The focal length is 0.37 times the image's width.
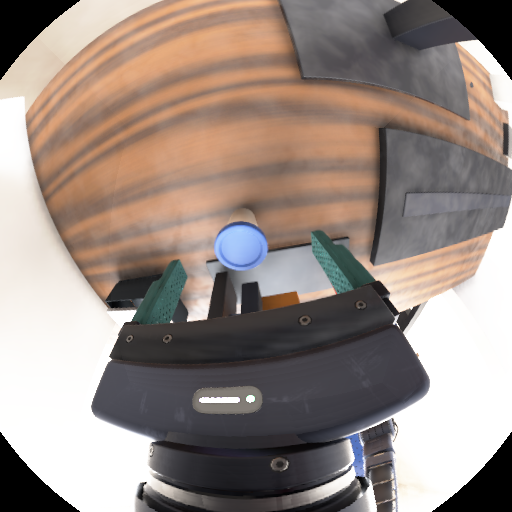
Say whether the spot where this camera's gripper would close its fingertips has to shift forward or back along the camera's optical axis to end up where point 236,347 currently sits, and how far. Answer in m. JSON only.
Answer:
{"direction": "back", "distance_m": 0.099}

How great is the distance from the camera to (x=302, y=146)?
190 millimetres

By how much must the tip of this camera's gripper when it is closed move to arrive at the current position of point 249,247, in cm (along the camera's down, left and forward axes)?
(-0.8, -0.2, 2.9)

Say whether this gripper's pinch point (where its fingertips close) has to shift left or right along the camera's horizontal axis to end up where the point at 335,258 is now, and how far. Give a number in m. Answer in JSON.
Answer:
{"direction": "right", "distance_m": 0.057}

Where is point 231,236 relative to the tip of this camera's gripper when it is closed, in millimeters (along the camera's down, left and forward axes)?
(-18, 14, 21)

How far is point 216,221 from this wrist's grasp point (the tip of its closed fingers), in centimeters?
11.0

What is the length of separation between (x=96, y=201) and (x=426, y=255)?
636mm

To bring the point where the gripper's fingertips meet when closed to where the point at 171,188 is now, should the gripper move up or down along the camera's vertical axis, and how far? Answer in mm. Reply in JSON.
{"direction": "up", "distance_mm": 86}

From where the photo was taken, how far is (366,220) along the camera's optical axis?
246 mm

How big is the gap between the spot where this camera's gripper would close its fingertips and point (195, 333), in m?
0.097

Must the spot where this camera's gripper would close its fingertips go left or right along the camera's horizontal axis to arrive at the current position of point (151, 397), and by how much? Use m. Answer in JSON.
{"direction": "left", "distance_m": 0.023}

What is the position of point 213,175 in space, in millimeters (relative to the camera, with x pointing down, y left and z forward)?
(-97, 51, 208)

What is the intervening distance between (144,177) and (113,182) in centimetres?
5.6

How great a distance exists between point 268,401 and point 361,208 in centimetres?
27.1

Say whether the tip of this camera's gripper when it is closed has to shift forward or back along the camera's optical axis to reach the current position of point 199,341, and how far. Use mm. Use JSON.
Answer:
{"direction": "back", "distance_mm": 95}

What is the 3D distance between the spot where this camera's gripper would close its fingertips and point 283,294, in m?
0.080

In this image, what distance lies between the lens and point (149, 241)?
0.835 ft

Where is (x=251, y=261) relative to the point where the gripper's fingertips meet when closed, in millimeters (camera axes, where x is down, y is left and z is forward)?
(6, -4, 38)

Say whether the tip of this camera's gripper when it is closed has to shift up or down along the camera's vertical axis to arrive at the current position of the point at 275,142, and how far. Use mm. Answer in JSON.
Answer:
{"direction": "up", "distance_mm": 131}

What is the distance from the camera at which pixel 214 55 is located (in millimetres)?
120
